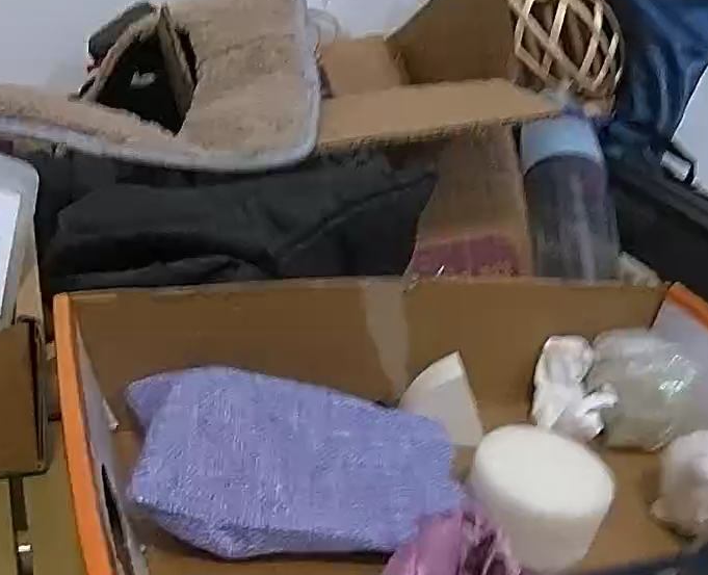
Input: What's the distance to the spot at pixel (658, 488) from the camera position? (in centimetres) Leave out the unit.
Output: 35.0
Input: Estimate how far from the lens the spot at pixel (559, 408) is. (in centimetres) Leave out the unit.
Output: 36.9
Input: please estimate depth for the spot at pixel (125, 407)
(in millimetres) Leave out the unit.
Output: 308
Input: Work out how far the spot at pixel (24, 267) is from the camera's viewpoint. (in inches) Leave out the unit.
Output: 11.6
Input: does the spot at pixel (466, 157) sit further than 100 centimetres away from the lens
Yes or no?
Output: no
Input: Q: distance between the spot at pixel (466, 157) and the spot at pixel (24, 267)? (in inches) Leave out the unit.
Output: 14.1
